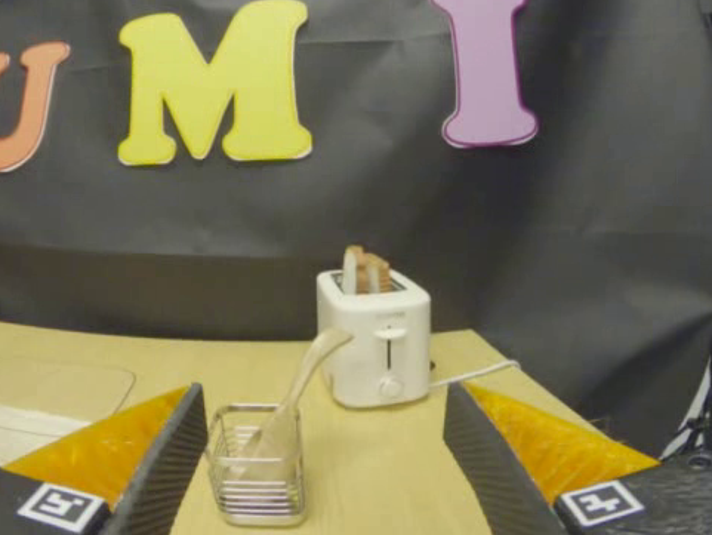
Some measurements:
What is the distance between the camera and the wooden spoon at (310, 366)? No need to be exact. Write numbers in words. Four hundred twenty-five millimetres.
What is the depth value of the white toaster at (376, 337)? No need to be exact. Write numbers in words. Five hundred sixty-nine millimetres.
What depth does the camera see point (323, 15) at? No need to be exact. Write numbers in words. Seven hundred nineteen millimetres.
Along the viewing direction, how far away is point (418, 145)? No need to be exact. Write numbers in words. Seven hundred thirty-seven millimetres.
